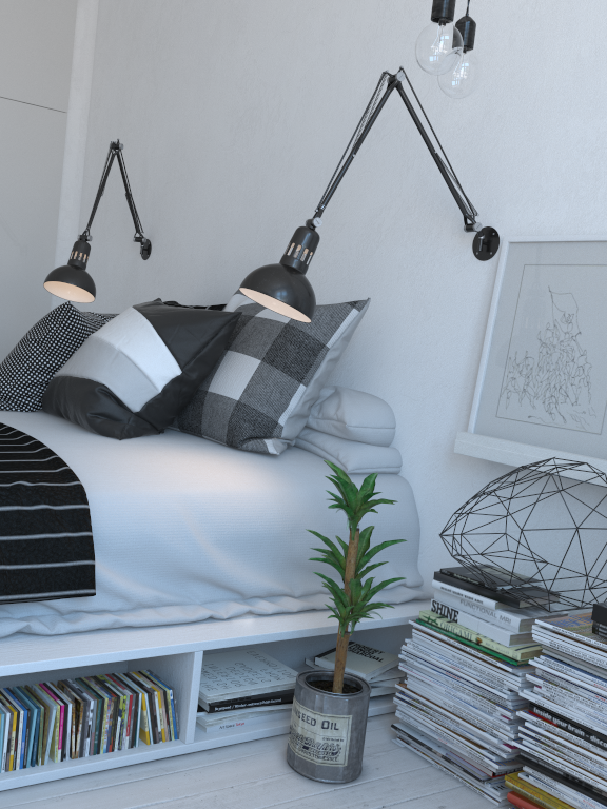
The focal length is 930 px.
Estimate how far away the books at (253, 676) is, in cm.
233.3
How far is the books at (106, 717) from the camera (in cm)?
207.3
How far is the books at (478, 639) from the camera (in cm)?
219.0
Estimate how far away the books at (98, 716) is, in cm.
205.7
